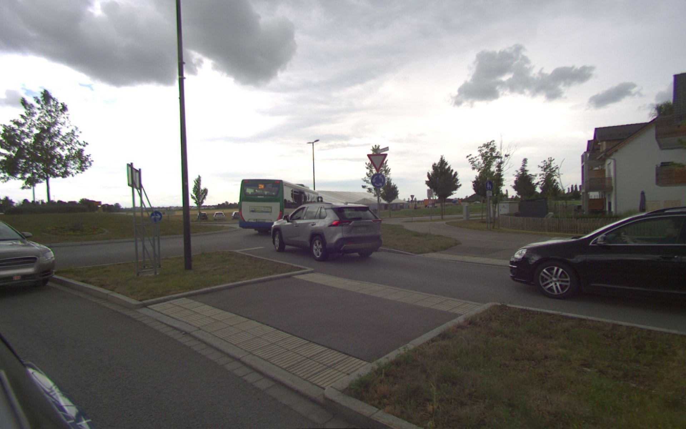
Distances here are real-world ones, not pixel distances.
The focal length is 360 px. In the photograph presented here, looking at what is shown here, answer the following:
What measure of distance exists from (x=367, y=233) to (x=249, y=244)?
660 cm

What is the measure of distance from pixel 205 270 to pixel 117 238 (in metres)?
11.6

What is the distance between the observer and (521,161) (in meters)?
39.1

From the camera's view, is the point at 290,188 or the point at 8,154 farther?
the point at 8,154

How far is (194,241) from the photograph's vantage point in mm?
16158

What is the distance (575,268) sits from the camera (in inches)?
220

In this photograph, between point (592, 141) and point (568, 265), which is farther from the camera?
point (592, 141)

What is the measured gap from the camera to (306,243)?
1064cm

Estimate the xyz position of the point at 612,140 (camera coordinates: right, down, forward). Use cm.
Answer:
(2786, -717, 3614)

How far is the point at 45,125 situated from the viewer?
22.2m

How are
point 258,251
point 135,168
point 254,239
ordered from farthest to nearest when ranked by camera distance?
1. point 254,239
2. point 258,251
3. point 135,168

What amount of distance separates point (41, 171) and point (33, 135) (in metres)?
2.58

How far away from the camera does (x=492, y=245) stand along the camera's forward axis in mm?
13795

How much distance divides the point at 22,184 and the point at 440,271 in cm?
2565

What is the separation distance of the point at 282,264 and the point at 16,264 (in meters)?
5.14

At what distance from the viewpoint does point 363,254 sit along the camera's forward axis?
10.8 m

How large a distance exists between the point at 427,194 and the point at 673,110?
20351 mm

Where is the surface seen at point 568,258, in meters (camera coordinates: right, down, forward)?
(3.66, 0.69, 5.64)

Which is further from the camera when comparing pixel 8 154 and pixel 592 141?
pixel 592 141

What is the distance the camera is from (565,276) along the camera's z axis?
5658 mm

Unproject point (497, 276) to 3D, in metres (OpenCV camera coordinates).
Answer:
(3.32, 1.28, 7.40)

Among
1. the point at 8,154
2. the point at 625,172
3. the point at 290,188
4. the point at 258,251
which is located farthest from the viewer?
the point at 625,172

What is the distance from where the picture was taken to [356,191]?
14249mm
